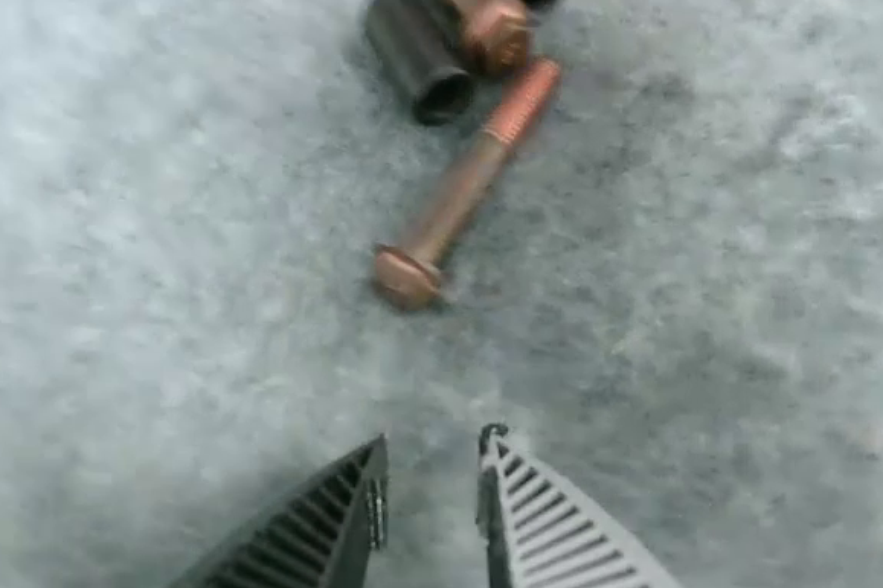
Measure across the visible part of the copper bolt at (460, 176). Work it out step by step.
Real size: about 6.2 cm
Endpoints: (390, 301), (513, 85)
Apparent size = sqrt((513 - 390)^2 + (301 - 85)^2) = 249 px
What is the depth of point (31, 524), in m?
0.17
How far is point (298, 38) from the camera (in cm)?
19.3
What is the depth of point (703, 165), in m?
0.15
